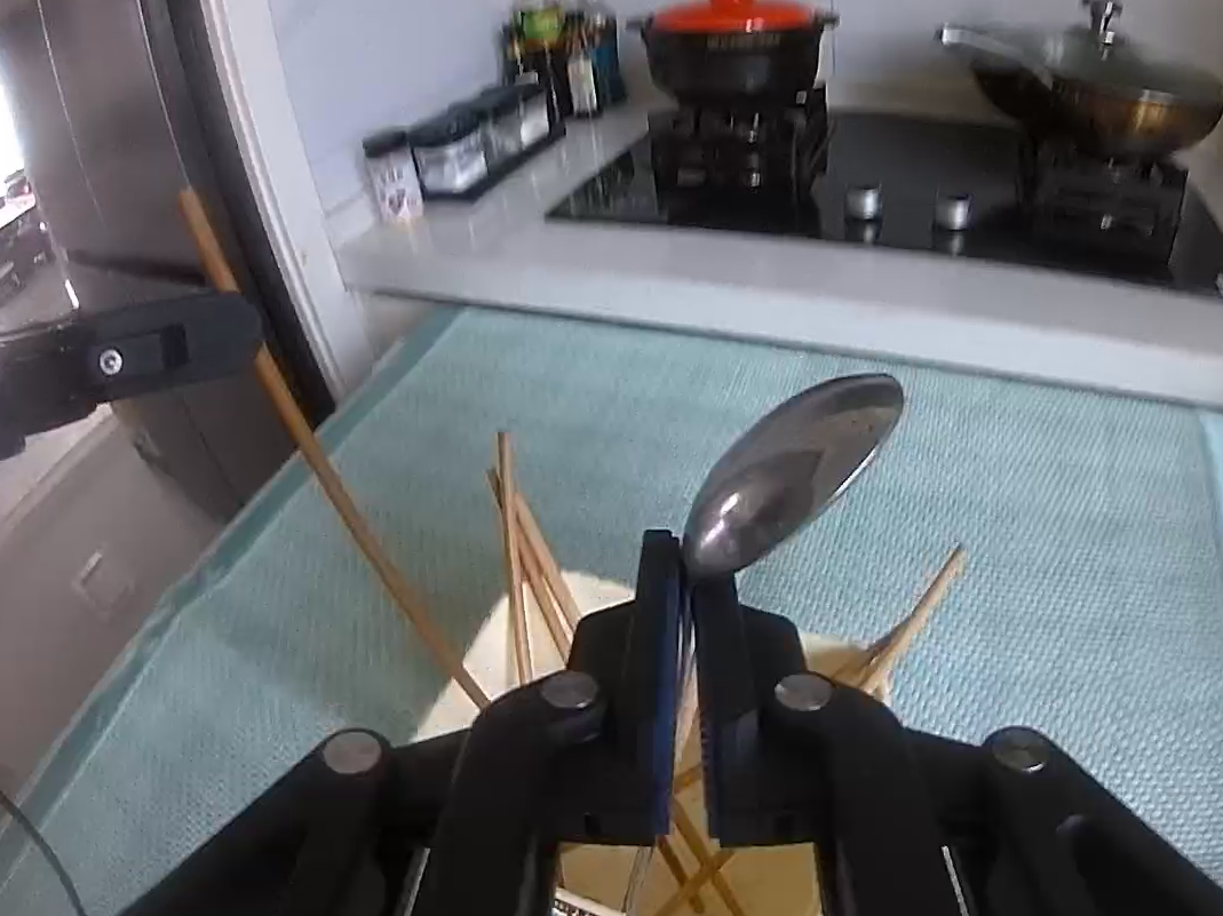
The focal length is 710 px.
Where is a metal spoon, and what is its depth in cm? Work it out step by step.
Position in the image: (796, 471)
Edge pixels: (752, 428), (819, 511)
Apparent size = sqrt((819 - 752)**2 + (511 - 428)**2) = 107 px
Actual size ~ 1.9 cm
Distance from the camera = focal length * actual size / apparent size = 710 * 1.9 / 107 = 12.6 cm
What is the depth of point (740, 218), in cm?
70.6
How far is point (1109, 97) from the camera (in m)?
0.536
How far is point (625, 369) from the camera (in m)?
0.609
